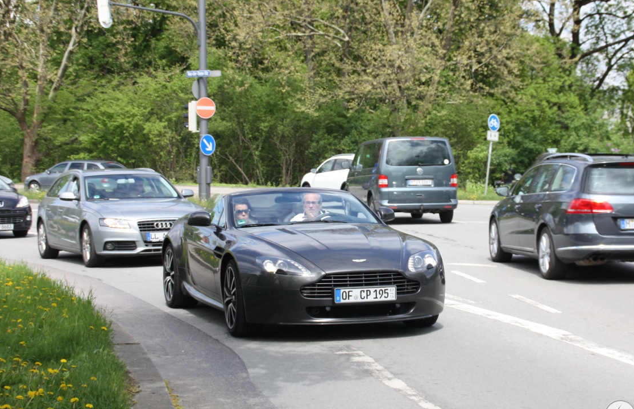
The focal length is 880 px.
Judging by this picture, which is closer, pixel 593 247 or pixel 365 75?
pixel 593 247

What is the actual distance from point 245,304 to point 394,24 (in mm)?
31190

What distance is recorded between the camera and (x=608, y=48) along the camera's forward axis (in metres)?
42.8

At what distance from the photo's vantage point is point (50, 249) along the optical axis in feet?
51.6

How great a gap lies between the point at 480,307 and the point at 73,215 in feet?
25.8

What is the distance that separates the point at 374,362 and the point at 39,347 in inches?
96.1

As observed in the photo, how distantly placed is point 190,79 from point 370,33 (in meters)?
10.2

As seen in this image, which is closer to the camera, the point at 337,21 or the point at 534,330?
the point at 534,330

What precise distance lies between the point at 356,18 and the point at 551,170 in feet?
88.9

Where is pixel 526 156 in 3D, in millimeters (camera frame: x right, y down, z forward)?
(9631, -2192, 40168)

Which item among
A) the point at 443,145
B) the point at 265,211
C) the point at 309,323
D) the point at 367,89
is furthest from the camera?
the point at 367,89

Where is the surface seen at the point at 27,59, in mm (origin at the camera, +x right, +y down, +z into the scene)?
(-12742, -6371, 38620)

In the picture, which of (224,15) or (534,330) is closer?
(534,330)

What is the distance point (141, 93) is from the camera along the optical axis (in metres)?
43.7

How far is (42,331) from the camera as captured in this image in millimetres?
6699

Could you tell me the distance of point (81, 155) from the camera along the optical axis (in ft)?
148

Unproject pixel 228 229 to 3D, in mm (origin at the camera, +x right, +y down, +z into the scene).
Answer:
(-864, 244, 8555)

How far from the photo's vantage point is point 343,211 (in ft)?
29.7

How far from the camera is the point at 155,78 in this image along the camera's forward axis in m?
45.9

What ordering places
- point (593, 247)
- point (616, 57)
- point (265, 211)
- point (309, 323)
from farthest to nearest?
point (616, 57), point (593, 247), point (265, 211), point (309, 323)

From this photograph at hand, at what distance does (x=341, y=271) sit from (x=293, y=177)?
36.4 meters

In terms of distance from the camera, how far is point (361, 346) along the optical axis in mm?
7293

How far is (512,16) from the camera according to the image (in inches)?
1418
